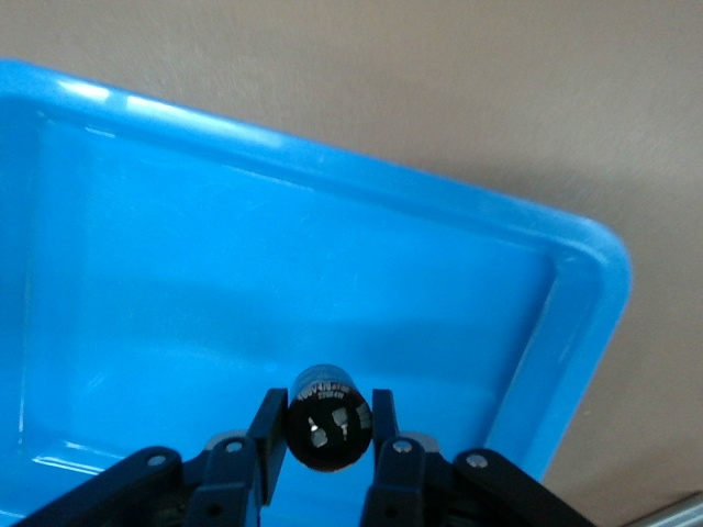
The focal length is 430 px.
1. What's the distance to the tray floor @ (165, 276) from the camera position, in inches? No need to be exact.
9 inches
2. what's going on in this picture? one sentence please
a black two-fingered gripper is holding a small dark cylinder with pale markings over a blue plastic tray on a brownish surface.
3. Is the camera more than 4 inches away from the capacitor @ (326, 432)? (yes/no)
yes
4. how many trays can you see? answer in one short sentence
there's one tray.
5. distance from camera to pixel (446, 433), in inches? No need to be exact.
11 inches
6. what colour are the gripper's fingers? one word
black
